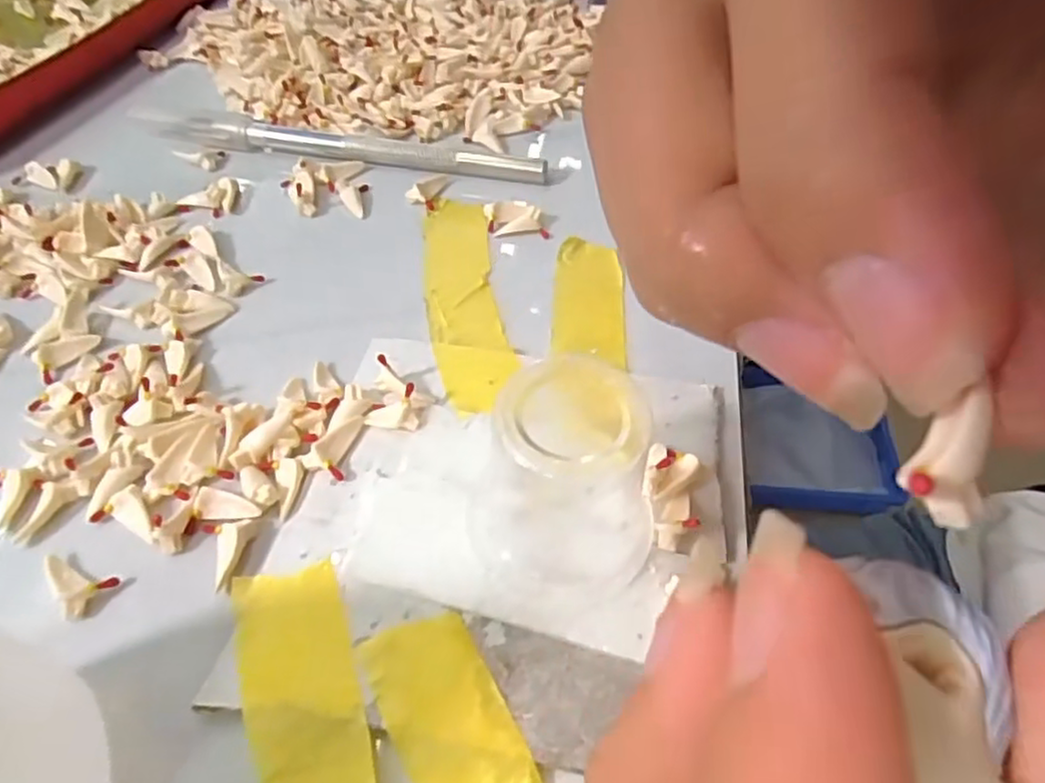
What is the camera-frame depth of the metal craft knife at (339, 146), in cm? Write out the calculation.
Opposite edges: (139, 119), (547, 172)
True size across the line of sight ≈ 14.0 cm
Size in pixels = √((547 − 139)² + (172 − 119)²) = 411 px
Focal length ≈ 690 px
Distance from the camera = focal length × true size / size in pixels = 690 × 14.0 / 411 = 23.5 cm
